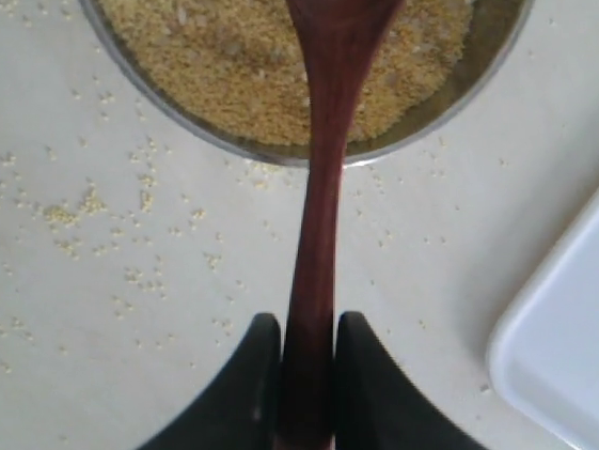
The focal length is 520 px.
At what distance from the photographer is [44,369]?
21.5cm

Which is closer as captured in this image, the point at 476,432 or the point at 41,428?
the point at 41,428

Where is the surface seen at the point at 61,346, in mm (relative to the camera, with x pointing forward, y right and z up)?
(215, -95, -48)

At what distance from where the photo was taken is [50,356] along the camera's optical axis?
0.215 meters

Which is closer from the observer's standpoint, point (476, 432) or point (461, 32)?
point (461, 32)

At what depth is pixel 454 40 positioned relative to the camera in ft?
0.575

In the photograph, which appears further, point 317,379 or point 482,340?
point 482,340

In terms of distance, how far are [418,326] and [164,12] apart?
0.583 feet

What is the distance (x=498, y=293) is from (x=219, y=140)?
0.176 metres

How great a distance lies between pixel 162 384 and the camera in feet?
0.750

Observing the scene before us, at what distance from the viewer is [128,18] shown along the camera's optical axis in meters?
0.146

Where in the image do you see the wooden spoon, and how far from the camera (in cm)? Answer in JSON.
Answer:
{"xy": [324, 191], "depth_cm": 11.1}

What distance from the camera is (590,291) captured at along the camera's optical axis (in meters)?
0.273

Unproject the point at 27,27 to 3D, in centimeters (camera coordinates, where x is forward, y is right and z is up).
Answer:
(18.6, -9.5, 6.9)

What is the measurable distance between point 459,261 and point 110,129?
0.542ft

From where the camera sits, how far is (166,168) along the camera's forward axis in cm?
20.8

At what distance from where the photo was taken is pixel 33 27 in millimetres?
186

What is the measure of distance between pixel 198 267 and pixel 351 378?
140mm
